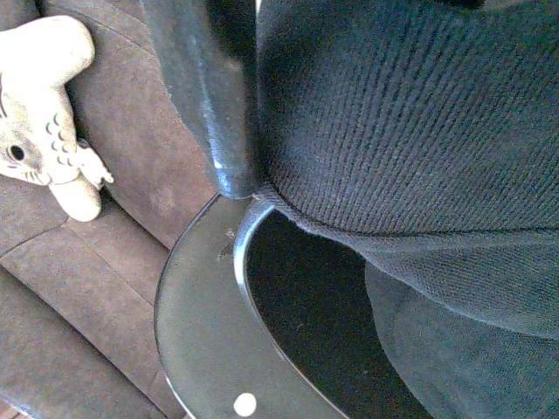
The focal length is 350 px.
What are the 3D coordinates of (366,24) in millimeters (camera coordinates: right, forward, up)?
(15, 61, 32)

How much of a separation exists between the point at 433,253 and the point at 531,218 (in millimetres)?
23

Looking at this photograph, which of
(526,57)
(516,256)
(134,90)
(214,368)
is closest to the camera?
(526,57)

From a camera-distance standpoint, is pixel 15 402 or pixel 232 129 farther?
pixel 15 402

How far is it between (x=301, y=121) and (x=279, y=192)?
1.8 centimetres

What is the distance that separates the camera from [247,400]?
1.096 ft

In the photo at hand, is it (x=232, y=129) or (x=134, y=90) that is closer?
(x=232, y=129)

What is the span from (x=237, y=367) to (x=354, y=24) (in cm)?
33.4

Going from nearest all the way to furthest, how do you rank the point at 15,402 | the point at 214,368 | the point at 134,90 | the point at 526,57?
the point at 526,57, the point at 214,368, the point at 134,90, the point at 15,402

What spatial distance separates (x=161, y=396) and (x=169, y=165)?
57.6cm

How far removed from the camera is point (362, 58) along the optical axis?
0.063 m

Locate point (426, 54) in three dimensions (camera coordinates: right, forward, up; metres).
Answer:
(0.025, 0.061, 0.027)

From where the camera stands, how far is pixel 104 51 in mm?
590

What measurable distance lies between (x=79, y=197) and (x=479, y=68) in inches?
34.80

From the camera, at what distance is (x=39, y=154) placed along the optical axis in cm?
67.1

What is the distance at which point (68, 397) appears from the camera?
2.661 feet

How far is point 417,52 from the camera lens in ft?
0.199

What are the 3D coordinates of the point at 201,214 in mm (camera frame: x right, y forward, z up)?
(-78, 353, -2)

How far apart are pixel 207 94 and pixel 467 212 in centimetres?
6.0

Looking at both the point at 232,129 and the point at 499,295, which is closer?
the point at 232,129

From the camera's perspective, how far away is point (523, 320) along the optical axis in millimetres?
105

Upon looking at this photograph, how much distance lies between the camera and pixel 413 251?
0.088 meters

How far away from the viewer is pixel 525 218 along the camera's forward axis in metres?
0.078
